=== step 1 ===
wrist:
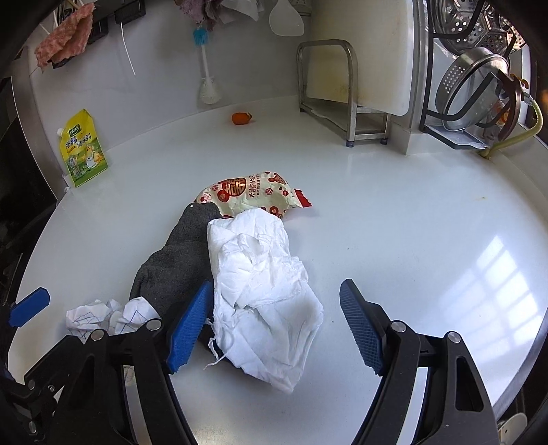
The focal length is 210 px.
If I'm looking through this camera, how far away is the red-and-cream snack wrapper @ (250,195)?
181 mm

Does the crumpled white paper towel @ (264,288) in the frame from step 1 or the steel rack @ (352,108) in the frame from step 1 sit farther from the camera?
The steel rack

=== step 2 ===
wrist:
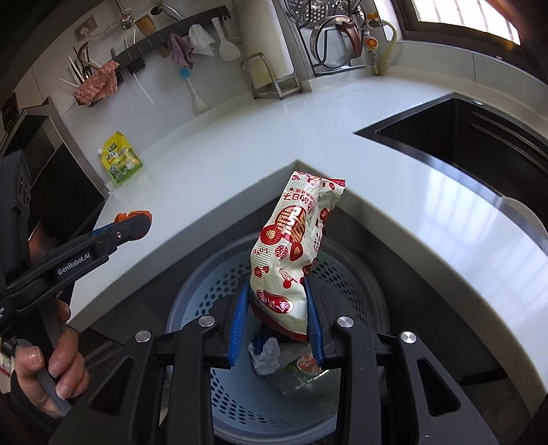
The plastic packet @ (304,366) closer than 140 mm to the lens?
No

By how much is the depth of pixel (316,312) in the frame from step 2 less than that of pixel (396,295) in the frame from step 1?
50 mm

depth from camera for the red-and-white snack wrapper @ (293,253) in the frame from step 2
108 mm

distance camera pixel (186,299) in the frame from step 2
267 mm

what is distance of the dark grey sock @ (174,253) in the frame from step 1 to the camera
124 mm

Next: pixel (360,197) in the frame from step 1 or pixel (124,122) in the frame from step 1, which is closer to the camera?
Pixel (360,197) in the frame from step 1

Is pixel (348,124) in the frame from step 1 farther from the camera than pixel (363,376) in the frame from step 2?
Yes

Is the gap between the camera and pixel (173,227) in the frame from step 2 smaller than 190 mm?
No

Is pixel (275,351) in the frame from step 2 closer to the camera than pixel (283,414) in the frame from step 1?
No

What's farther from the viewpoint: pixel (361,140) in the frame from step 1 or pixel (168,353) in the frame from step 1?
Pixel (361,140) in the frame from step 1

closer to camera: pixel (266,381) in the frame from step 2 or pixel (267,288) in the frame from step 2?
Pixel (267,288) in the frame from step 2

